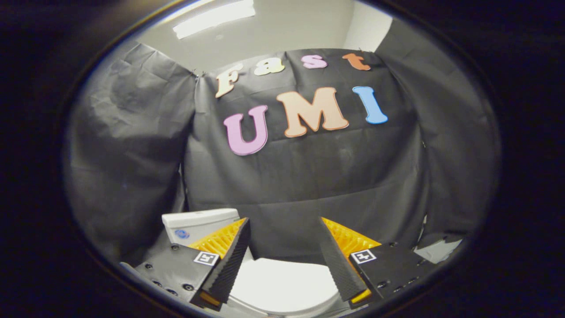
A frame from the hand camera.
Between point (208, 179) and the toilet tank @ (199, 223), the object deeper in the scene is point (208, 179).
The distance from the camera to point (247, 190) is 769 millimetres.
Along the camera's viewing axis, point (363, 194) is 668 millimetres out.
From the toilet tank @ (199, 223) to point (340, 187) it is 665 millimetres.
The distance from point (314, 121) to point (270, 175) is 402 millimetres.
